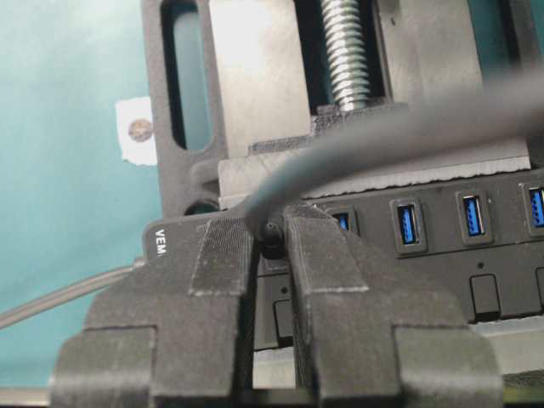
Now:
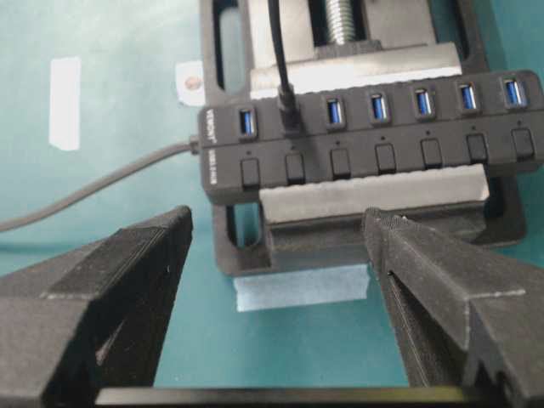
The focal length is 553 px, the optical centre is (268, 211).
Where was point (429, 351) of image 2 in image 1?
on the gripper
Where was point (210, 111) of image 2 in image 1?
[160, 232]
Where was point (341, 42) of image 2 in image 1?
[350, 104]
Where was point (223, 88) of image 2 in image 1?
[182, 144]
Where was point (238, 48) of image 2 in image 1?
[201, 76]
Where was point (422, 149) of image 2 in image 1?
[471, 289]
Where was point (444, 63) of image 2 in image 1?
[505, 152]
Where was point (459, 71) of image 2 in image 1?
[526, 165]
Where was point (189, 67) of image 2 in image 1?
[133, 107]
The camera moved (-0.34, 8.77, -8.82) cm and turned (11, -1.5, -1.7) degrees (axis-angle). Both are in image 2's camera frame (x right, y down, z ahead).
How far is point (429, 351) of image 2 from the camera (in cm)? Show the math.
In image 1: it moves with the camera, so can't triangulate
Depth ~ 12.0 cm
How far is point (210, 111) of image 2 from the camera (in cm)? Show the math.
In image 1: (160, 232)
Lens distortion: small
Corrected for the turn = (160, 232) rotated by (-11, 1.5, 1.7) degrees = (170, 337)
Shift in y = 337 - 111 = 226 px
Pixels from centre = 337 - 211 = 126 px
Depth = (focal length * move down - pixels from centre * move ahead) / shift = (553 * 8.77 - 126 * (-8.82)) / 226 = (4849.81 - (-1111.32)) / 226 = 5961.13 / 226 = 26.4 cm
